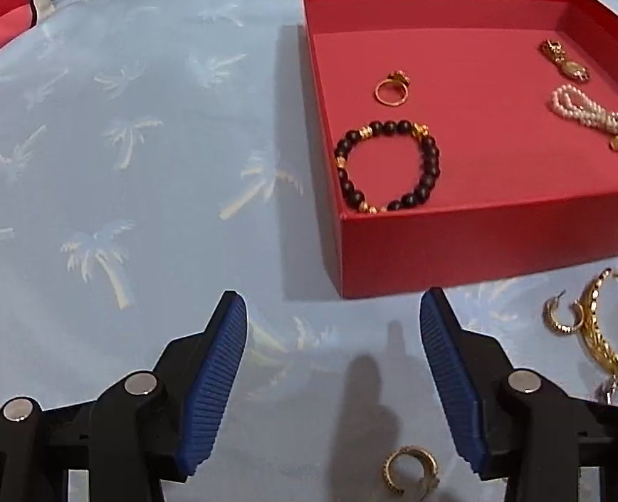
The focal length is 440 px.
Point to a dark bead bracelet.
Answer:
(388, 167)

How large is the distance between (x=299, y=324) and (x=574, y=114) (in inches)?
8.36

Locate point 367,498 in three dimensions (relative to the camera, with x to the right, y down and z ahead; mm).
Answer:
(17, 80, 124)

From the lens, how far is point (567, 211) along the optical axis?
0.138 m

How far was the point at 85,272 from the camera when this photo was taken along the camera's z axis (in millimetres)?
184

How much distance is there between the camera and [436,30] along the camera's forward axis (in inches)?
12.07

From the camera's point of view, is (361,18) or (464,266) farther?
(361,18)

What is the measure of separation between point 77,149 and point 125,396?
0.221m

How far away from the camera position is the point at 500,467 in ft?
0.220

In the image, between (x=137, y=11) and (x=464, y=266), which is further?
(x=137, y=11)

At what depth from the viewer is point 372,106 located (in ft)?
0.816

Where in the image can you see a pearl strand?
(597, 115)

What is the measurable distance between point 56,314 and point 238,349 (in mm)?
108

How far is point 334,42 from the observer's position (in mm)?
301

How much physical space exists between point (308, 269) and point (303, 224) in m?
0.025

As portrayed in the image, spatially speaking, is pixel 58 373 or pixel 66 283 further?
pixel 66 283

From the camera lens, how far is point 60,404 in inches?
5.67

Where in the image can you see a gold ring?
(393, 89)

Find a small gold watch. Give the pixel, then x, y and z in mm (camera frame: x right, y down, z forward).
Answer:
(564, 58), at (198, -142, 272)

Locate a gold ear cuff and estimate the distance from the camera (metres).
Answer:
(411, 470), 0.128 metres

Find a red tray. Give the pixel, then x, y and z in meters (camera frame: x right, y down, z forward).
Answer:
(545,235), at (0.089, -0.003, 0.149)

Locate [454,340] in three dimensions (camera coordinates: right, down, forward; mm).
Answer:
(33, 21, 94)

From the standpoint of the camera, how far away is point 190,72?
28.5 cm
